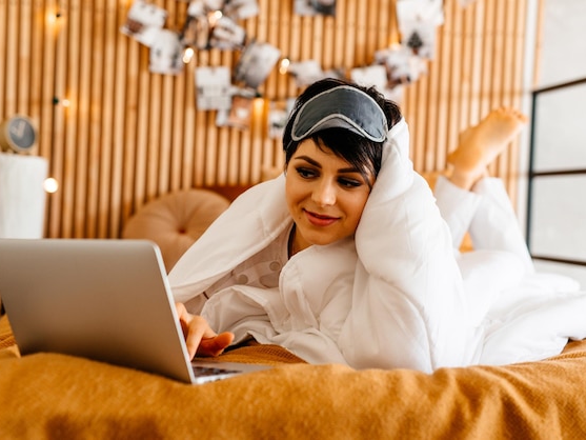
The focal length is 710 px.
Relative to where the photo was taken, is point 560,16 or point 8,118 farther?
point 560,16

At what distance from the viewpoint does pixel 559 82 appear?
4.10m

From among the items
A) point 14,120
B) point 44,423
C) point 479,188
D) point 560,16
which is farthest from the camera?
point 560,16

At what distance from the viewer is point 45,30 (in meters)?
3.62

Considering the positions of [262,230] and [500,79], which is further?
[500,79]

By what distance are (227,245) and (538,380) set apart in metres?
0.67

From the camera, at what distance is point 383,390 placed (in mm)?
1005

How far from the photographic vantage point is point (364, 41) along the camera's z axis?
4.05 meters

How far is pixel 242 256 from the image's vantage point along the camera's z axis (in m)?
1.48

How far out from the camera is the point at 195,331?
1.20 meters

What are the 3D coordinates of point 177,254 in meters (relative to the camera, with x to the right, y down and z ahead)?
(-0.53, 0.16, 3.31)

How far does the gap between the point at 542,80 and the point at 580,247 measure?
3.49 ft

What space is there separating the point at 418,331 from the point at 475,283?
553 millimetres

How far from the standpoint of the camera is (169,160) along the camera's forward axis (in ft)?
12.6

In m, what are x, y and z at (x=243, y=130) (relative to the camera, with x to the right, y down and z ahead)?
(-0.27, -0.49, 3.90)

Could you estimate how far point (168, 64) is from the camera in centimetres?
377

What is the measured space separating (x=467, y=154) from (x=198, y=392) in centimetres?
176

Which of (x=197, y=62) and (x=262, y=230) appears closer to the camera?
(x=262, y=230)

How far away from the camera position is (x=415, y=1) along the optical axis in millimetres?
4047

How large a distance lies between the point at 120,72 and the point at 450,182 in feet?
6.57

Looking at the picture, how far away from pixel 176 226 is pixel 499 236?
1.68 meters

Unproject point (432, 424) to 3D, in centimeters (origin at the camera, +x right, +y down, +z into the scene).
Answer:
(19, 28, 99)

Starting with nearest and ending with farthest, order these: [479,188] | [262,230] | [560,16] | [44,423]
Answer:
[44,423]
[262,230]
[479,188]
[560,16]
